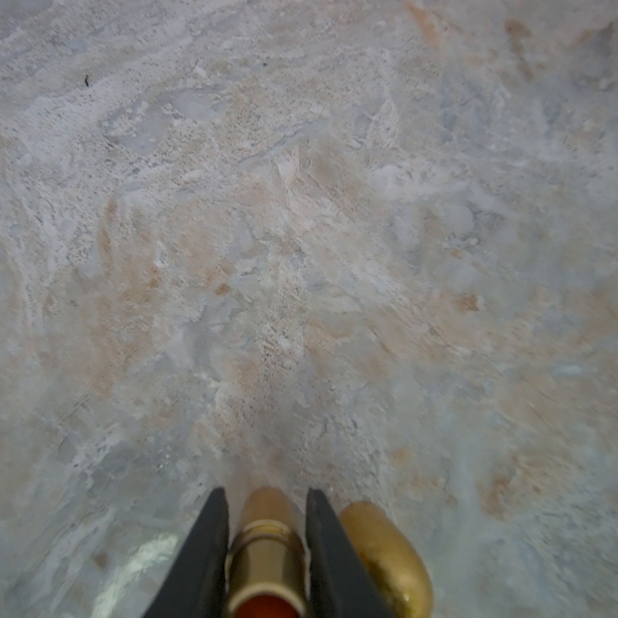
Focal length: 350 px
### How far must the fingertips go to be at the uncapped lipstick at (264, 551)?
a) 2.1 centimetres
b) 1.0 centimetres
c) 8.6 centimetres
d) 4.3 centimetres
a

